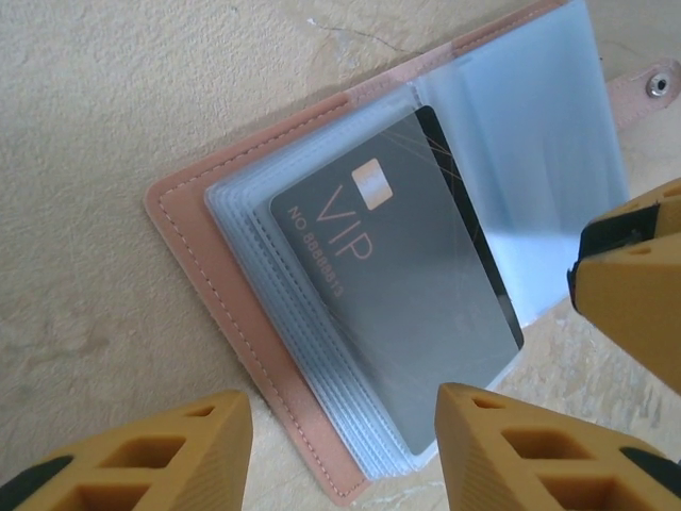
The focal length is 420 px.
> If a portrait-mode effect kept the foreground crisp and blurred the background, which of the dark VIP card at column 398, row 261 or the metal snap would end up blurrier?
The metal snap.
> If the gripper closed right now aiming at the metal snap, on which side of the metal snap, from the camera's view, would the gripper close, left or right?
Left.
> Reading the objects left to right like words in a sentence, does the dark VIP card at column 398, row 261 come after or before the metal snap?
Before.
